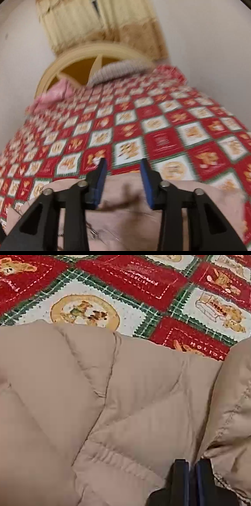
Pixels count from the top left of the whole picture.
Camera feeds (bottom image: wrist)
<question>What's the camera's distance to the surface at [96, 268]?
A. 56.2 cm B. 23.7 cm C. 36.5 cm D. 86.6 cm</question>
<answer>B. 23.7 cm</answer>
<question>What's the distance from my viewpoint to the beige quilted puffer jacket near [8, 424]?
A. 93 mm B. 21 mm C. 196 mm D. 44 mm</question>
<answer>A. 93 mm</answer>
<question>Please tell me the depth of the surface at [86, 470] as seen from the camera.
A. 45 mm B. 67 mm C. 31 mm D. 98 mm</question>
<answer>D. 98 mm</answer>
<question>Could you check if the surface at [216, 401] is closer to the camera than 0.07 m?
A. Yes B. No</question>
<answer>B. No</answer>
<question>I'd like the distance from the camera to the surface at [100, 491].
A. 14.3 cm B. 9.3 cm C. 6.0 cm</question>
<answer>B. 9.3 cm</answer>
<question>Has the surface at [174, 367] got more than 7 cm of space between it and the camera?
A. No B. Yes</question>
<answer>B. Yes</answer>
